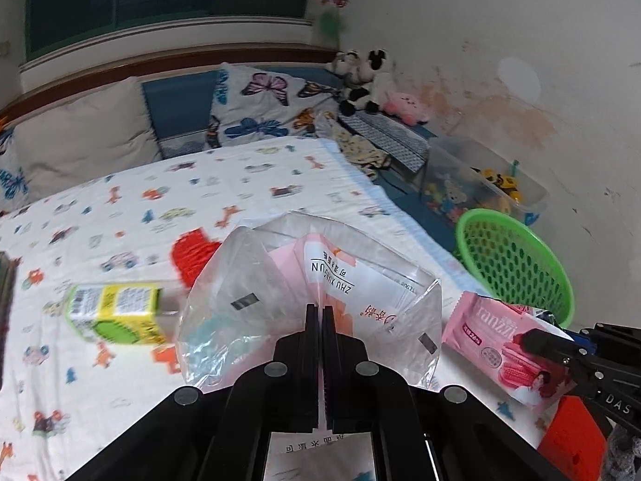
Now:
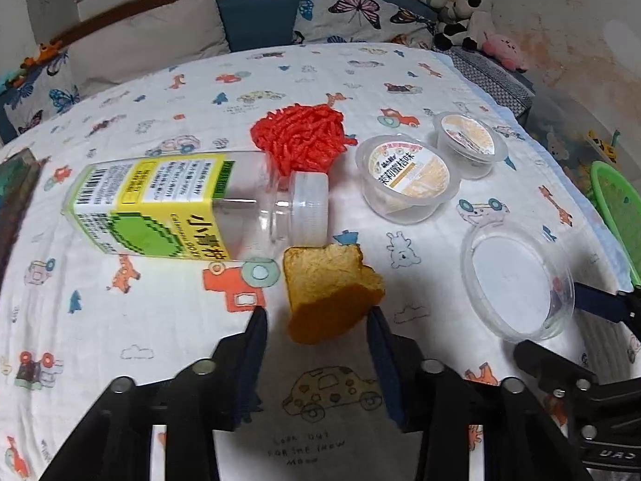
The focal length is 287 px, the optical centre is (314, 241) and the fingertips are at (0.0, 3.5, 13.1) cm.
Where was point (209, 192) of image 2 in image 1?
[151, 308]
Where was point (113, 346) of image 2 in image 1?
[104, 401]
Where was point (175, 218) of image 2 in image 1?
[134, 323]
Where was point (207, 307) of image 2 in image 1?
[159, 372]
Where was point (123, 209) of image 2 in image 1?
[102, 318]
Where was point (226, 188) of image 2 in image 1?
[160, 303]
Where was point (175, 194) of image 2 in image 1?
[132, 310]
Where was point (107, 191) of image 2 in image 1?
[90, 307]
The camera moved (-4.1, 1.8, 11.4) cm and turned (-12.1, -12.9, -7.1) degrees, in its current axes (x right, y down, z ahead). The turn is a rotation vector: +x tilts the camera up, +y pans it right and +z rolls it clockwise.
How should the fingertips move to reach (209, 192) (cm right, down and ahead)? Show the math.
Same point in image 1: (151, 308)
Lens distortion: too large to triangulate
Depth: about 12.5 cm
Right of the camera: about -4.9 cm
Down from the camera: about -2.3 cm
Offset = (right, down, depth) - fingertips = (-4.9, -2.3, 12.5) - (0.0, 3.5, 13.1) = (-4.9, -5.8, -0.6) cm
Would the fingertips close on that exact spot? no
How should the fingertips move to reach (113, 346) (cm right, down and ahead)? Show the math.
Same point in image 1: (104, 401)
Lens distortion: too large to triangulate
Depth: about 13.1 cm
Right of the camera: about -12.0 cm
Down from the camera: about 6.3 cm
Offset = (right, down, depth) - fingertips = (-12.0, 6.3, 13.1) - (0.0, 3.5, 13.1) = (-12.0, 2.8, 0.0) cm
Would the fingertips close on that exact spot? no
